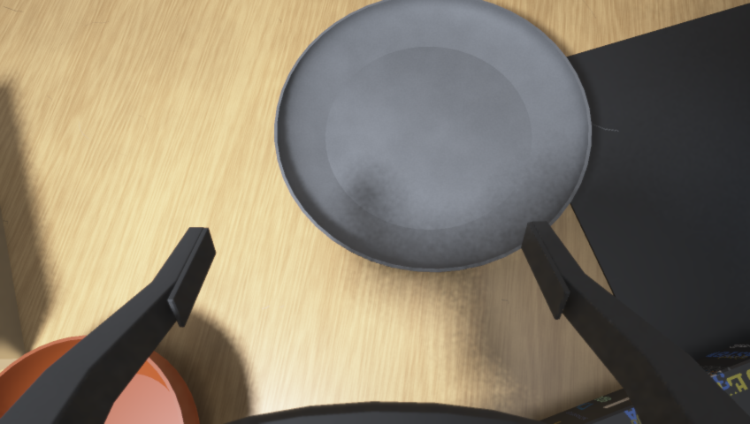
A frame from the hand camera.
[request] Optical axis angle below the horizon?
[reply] 72 deg
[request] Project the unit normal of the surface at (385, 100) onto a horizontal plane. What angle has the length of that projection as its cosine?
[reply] 90 deg
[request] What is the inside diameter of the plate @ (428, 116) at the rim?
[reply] 6 inches
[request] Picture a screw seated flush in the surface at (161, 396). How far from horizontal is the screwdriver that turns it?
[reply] 90 deg
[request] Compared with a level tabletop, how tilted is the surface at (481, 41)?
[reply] 20 deg
